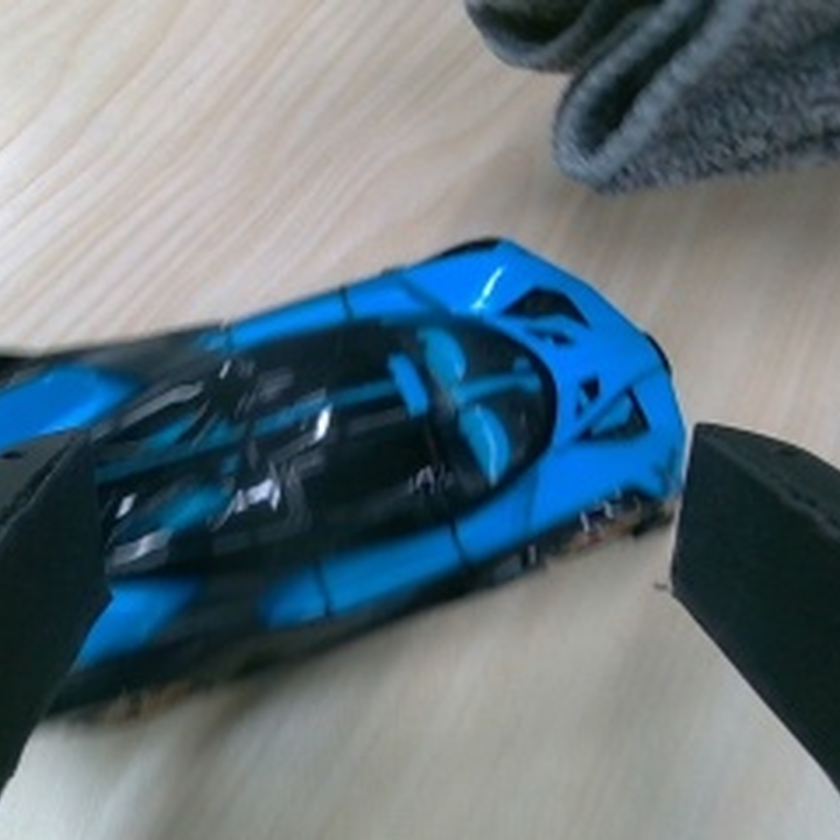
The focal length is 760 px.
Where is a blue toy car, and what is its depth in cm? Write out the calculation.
Location: (372, 442)
Edge pixels: (247, 321), (314, 650)
Size in pixels = √((314 - 247)² + (650 - 321)²) = 336 px
Real size ≈ 6.3 cm
Distance from the camera = focal length · real size / size in pixels = 760 · 6.3 / 336 = 14.2 cm
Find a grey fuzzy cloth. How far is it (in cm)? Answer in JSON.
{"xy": [726, 85], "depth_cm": 15.4}
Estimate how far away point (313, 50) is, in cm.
22.8
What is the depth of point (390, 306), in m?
0.151
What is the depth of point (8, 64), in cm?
21.9
